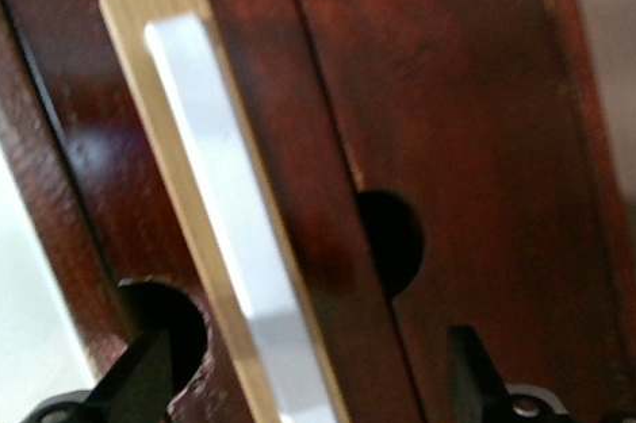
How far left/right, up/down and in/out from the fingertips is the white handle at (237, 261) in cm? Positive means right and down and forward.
-1.5, -2.7, -2.3
